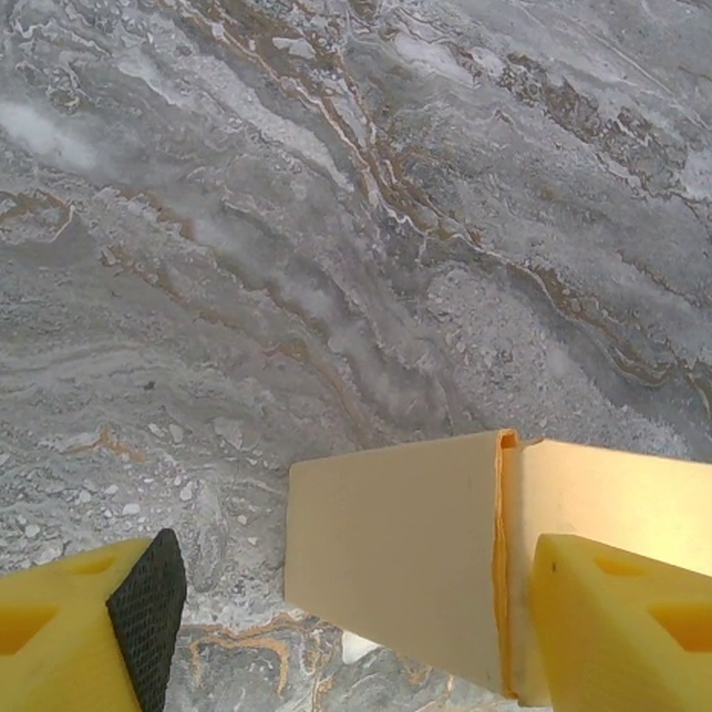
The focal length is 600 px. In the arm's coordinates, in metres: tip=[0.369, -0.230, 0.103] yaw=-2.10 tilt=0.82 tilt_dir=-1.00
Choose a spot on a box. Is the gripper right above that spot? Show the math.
Box: pixel (395, 545)
Going straight down, the gripper lands at: (214, 542)
Gap right in the picture ≈ 0.022 m
Gap up in the picture ≈ 0.001 m
Picture right, in the arm's axes = (cos(yaw), sin(yaw)) = (cos(-2.10), sin(-2.10)) = (-0.505, -0.863)
Picture up, in the arm's axes = (-sin(yaw), cos(yaw)) = (0.863, -0.505)
Move = gap right · picture right + gap up · picture up = 0.022 · (-0.505, -0.863) + 0.001 · (0.863, -0.505) = (-0.010, -0.019) m
Target = tip + move = (0.369, -0.230) + (-0.010, -0.019) = (0.359, -0.249) m
Distance to move = √((-0.010)² + (-0.019)²) = 0.021 m
Lined up (within 0.02 m)? 0.021 ≥ 0.02, so no
